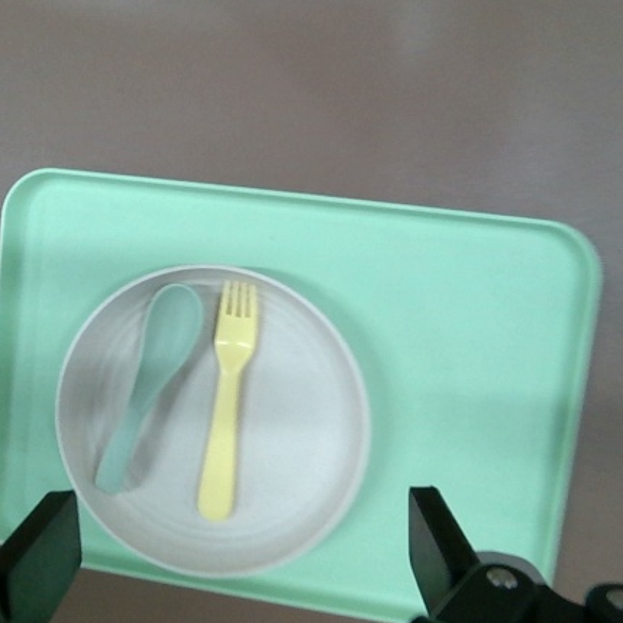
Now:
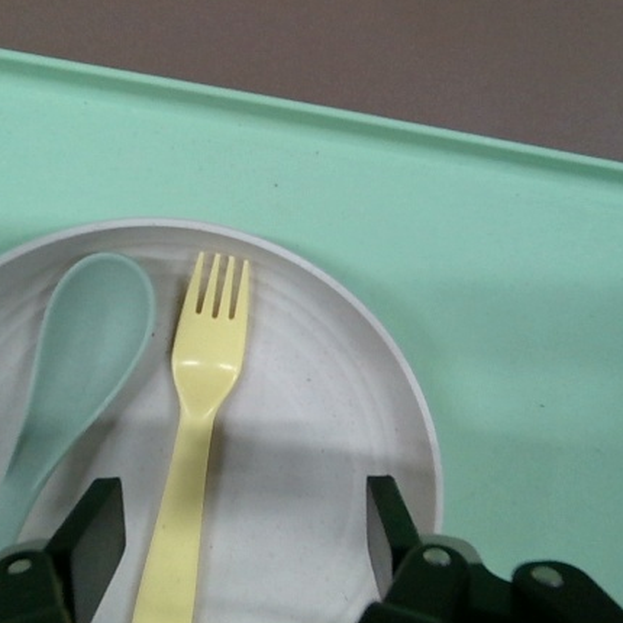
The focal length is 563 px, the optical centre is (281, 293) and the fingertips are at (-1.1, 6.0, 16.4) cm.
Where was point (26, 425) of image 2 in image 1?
[138, 377]
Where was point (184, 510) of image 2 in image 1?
[224, 425]
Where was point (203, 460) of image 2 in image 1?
[233, 396]
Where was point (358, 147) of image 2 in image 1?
[321, 212]
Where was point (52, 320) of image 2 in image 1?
[150, 322]
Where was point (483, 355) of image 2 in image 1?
[404, 336]
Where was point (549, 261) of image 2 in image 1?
[446, 276]
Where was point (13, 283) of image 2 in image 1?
[129, 300]
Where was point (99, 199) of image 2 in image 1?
[172, 252]
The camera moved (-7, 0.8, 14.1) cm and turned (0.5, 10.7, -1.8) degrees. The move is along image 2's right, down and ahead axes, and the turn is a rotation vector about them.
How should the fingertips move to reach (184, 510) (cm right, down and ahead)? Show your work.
In image 1: (224, 425)
Lens distortion: small
Corrected for the turn = (224, 425) rotated by (-0.5, -10.7, 1.8) degrees = (110, 432)
Parallax in y = 432 − 510 = -78 px
Pixels from centre = 432 − 293 = 139 px
Depth = (focal length × move down − pixels from centre × move ahead) / parallax = (563 × 0.8 − 139 × 14.1) / (-78) = (450.4 − 1959.9) / (-78) = -1509.5 / (-78) = 19.4 cm
Right of the camera = (x − centre x) × depth / focal length = (184 − 281) × 19.4 / 563 = -3.3 cm
Down from the camera = (y − centre y) × depth / focal length = (510 − 293) × 19.4 / 563 = 7.5 cm
From the fingertips = (right, down, depth) − fingertips = (-3.3, 7.5, 19.4) − (-1.1, 6.0, 16.4) = (-2.2, 1.5, 3.0) cm
Would the fingertips close on that exact spot? no
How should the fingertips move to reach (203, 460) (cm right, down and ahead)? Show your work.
In image 1: (233, 396)
Lens distortion: small
Corrected for the turn = (233, 396) rotated by (-0.5, -10.7, 1.8) degrees = (120, 401)
Parallax in x = 120 − 203 = -83 px
Pixels from centre = 120 − 281 = -161 px
Depth = (focal length × move right − pixels from centre × move ahead) / parallax = (563 × (-7) − (-161) × 14.1) / (-83) = (-3941 − (-2270.1)) / (-83) = -1670.9 / (-83) = 20.1 cm
Right of the camera = (x − centre x) × depth / focal length = (203 − 281) × 20.1 / 563 = -2.8 cm
Down from the camera = (y − centre y) × depth / focal length = (460 − 293) × 20.1 / 563 = 6.0 cm
From the fingertips = (right, down, depth) − fingertips = (-2.8, 6.0, 20.1) − (-1.1, 6.0, 16.4) = (-1.7, 0.0, 3.7) cm
Would the fingertips close on that exact spot? no
